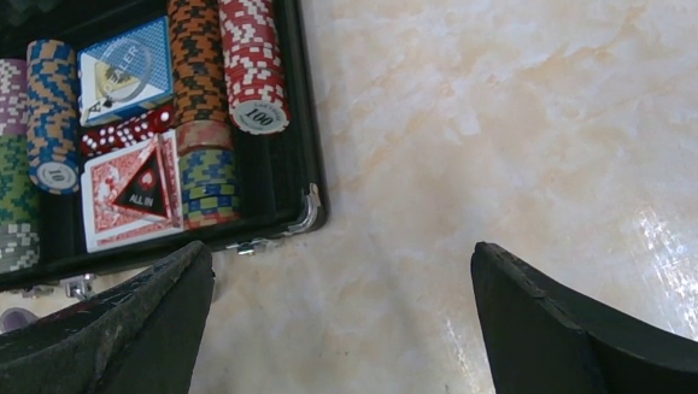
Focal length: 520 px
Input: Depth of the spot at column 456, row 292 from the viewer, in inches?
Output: 12.4in
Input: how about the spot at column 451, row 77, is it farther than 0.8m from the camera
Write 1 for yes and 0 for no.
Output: 0
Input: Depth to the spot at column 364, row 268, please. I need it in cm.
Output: 33.8cm
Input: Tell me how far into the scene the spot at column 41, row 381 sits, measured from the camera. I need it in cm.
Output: 6.8cm
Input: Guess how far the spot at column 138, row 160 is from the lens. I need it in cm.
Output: 38.1cm
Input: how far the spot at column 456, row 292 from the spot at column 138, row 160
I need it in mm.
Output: 243mm
